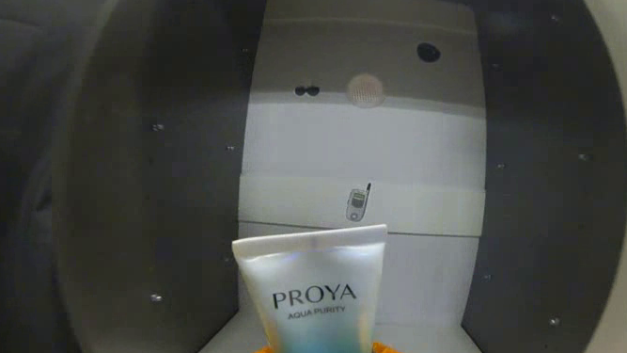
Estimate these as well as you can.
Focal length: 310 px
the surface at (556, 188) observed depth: 21.8 cm
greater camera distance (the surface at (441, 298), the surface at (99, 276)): the surface at (441, 298)
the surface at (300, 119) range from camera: 42.5 cm
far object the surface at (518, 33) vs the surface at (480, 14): the surface at (480, 14)
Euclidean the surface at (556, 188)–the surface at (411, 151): 21.0 cm
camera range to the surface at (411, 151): 40.3 cm
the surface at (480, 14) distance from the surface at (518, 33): 15.3 cm
